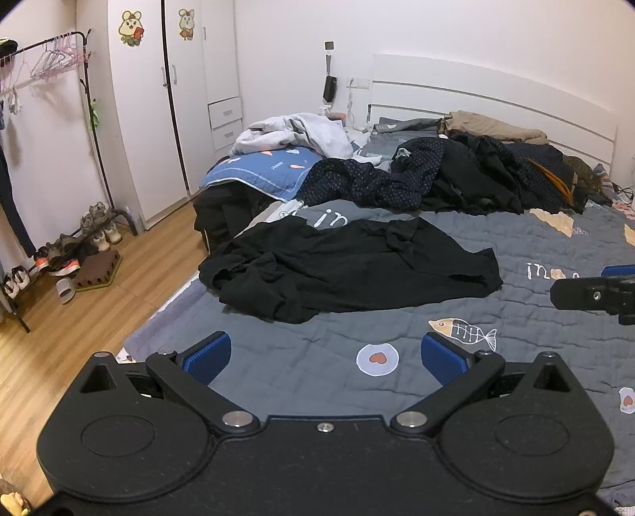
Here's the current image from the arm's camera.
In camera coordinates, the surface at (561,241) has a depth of 0.721 m.
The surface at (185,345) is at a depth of 0.469 m.
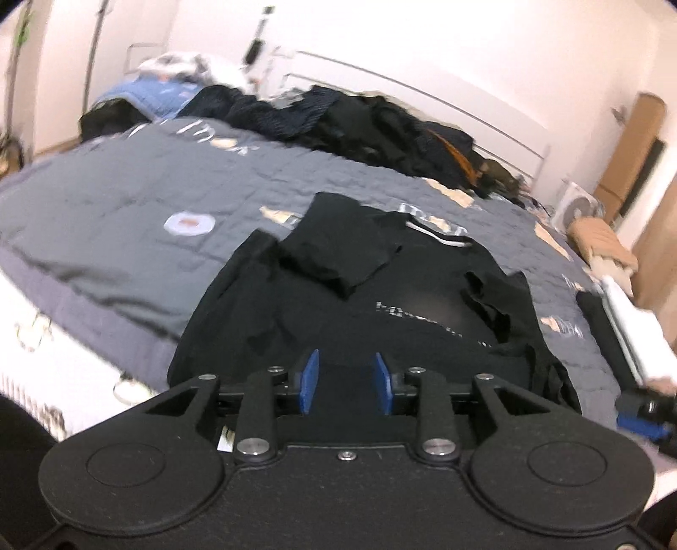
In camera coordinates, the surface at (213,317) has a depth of 0.252 m.
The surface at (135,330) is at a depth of 0.253 m.
